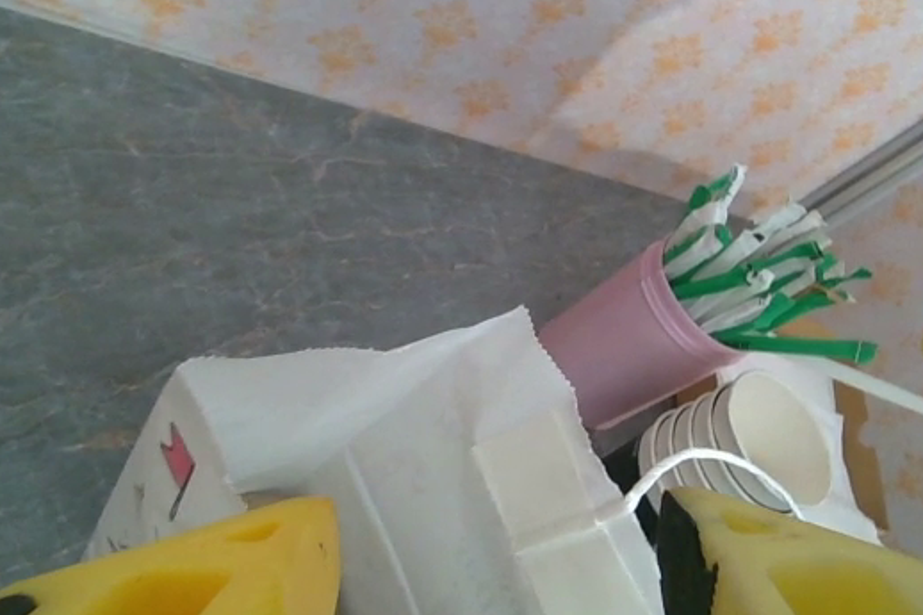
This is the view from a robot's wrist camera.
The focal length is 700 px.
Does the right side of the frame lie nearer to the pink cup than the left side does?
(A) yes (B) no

A

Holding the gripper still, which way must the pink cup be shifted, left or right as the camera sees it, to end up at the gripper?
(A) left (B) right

A

